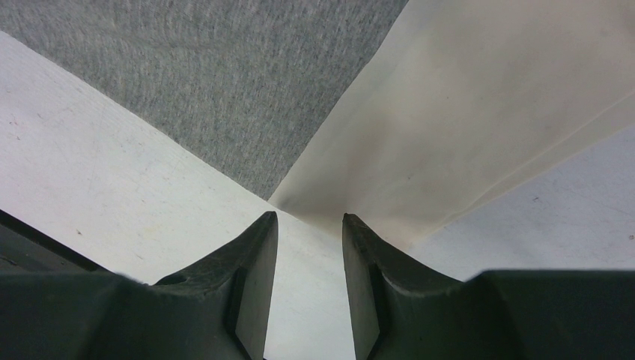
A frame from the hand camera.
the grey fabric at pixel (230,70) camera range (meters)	0.129
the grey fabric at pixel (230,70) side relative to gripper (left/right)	left
